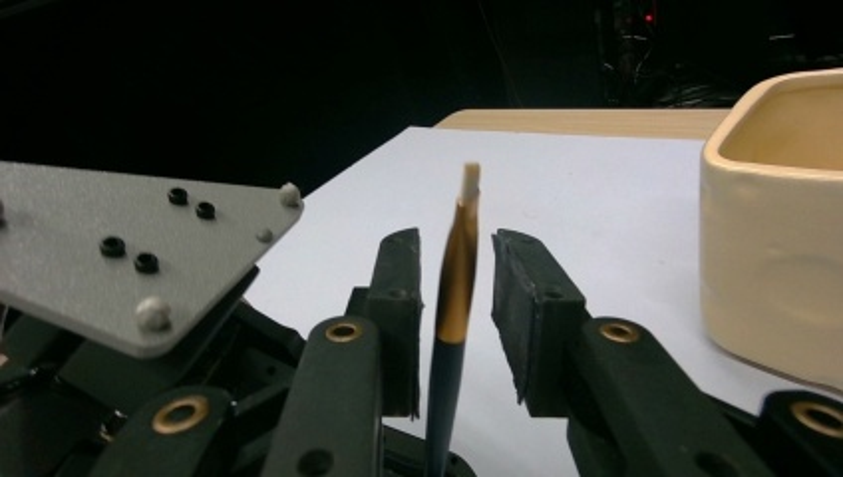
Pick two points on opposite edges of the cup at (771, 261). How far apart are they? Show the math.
True span ~ 13.0 cm
Opposite edges: (771, 78), (771, 370)
Apparent span = 370 - 78 = 292 px
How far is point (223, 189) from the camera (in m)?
0.114
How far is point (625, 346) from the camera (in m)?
0.067
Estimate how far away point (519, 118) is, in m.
0.599
